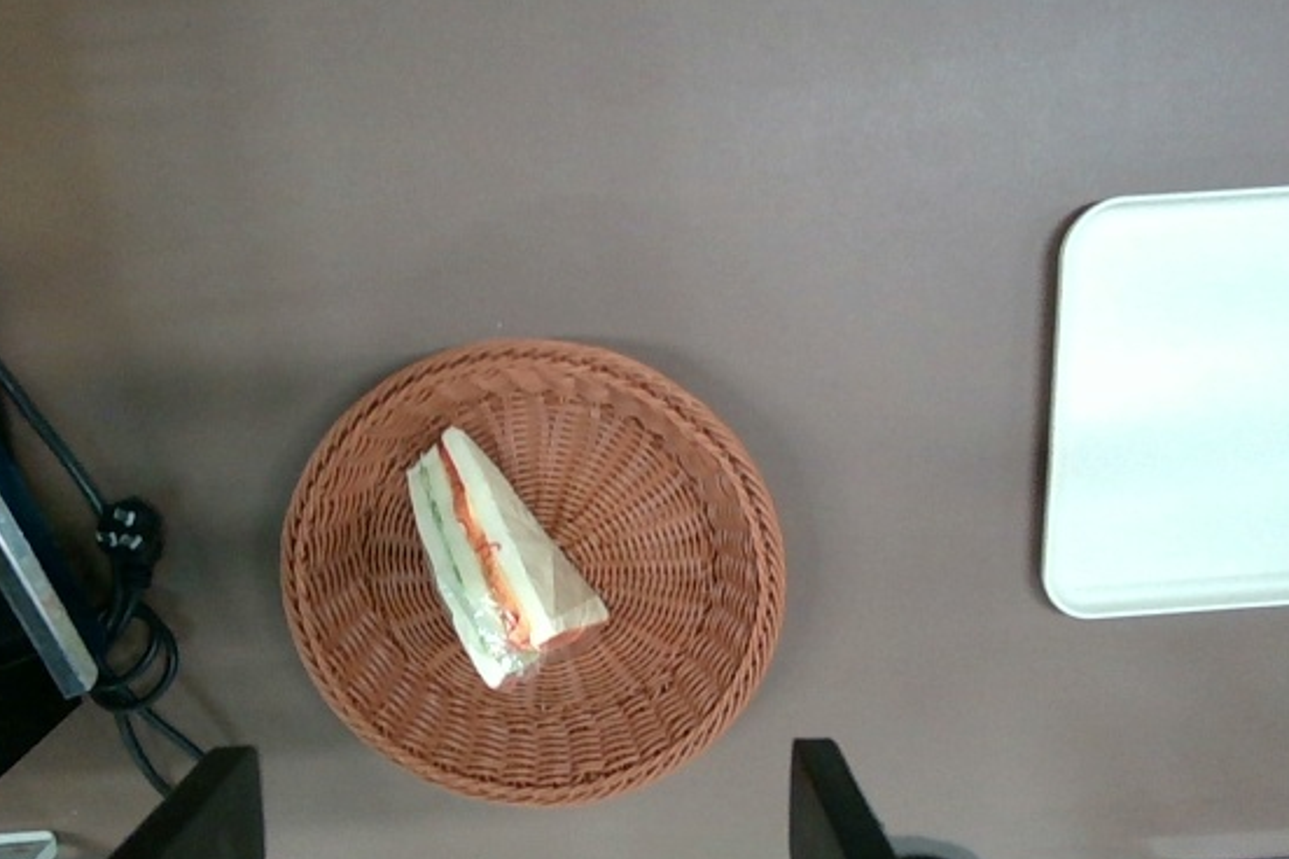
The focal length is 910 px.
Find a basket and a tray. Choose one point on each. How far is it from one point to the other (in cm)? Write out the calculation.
Basket: pixel (697, 650), depth ≈ 57.6 cm
Tray: pixel (1222, 404), depth ≈ 55.6 cm
Difference in the image plane ≈ 35.9 cm
Depth difference = 57.6 - 55.6 = 2.0 cm
Distance = √(difference in the image plane² + depth difference²) = √(35.9² + 2.0²) = 36.0 cm
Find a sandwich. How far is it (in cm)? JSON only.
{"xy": [493, 559], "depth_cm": 47.9}
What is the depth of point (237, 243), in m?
0.526
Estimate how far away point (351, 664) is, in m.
0.558
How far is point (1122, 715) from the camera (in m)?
0.617
